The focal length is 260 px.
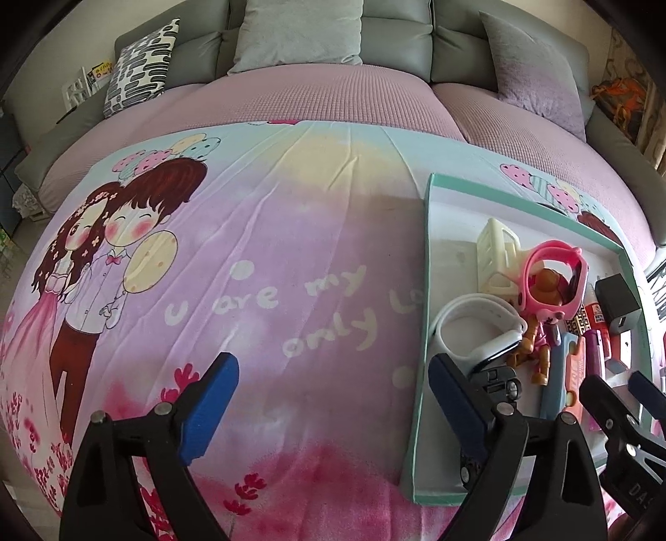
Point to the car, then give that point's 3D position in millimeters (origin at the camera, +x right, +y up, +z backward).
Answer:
[499, 382], at (87, -50, -105)

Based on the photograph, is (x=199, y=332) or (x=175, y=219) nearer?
(x=199, y=332)

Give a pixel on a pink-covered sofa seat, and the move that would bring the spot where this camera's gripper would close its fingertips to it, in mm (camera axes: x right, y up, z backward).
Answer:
(312, 96), offset (-35, 382, -241)

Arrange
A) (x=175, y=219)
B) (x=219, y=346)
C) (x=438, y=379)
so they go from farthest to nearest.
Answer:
(x=175, y=219), (x=219, y=346), (x=438, y=379)

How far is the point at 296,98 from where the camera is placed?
1.213 feet

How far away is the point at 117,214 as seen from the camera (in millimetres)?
216

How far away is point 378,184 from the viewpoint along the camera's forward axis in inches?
8.76

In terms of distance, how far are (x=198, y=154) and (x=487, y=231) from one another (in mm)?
330

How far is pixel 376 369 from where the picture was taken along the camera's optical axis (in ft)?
0.481

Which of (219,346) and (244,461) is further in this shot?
(219,346)

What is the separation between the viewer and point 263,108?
35.6 centimetres

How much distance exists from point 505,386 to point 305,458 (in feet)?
0.380

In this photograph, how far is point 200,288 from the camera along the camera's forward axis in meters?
0.174

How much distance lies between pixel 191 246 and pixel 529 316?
0.257 m

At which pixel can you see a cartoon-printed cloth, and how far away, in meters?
[249, 258], 0.186 meters

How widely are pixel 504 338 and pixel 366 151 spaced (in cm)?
23.2

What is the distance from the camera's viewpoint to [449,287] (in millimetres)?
168

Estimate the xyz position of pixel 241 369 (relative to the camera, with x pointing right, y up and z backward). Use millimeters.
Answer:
(-56, -51, -146)

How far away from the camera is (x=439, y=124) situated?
1.143 feet

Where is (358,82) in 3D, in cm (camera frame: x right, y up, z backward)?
(5.6, 43.6, -41.6)
